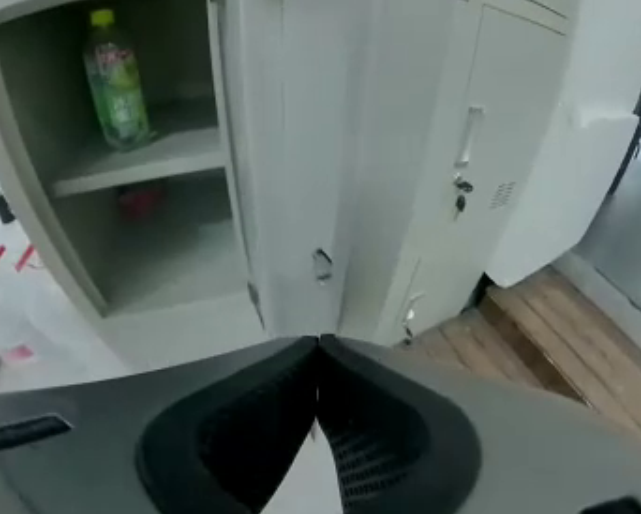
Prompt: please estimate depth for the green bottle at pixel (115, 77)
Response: 26.8 cm

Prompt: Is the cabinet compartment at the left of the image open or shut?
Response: The cabinet compartment at the left is open.

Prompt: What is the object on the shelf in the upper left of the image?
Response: It is a green bottle with a yellow-green cap.

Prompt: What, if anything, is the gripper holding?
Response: Nothing.

